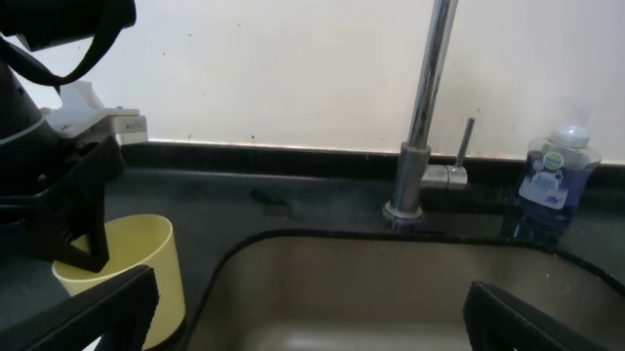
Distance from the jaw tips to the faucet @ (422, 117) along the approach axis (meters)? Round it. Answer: 0.30 meters
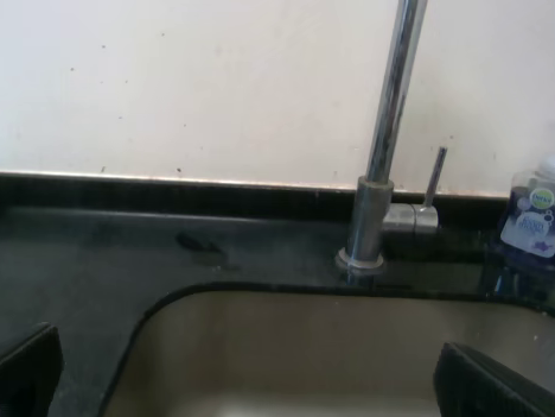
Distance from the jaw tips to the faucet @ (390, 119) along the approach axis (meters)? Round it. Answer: 0.30 meters
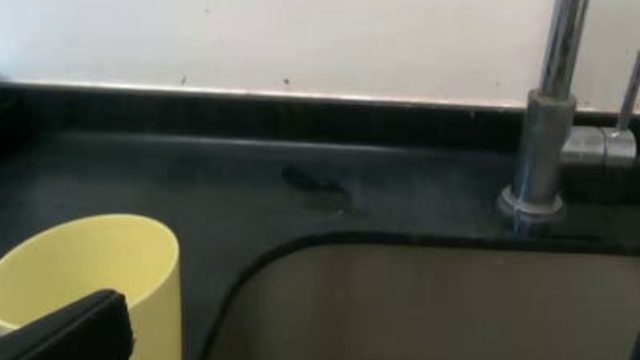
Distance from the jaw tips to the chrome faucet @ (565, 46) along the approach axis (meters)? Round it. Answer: 0.30 meters
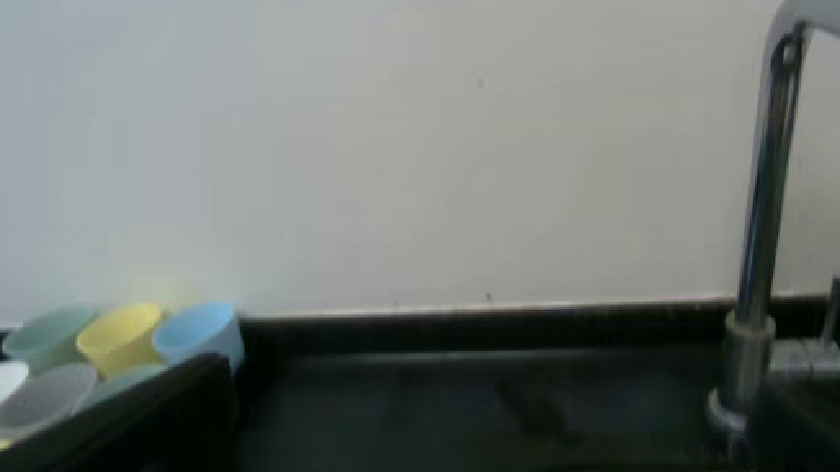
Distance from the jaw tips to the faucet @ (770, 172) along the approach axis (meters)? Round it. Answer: 0.27 meters
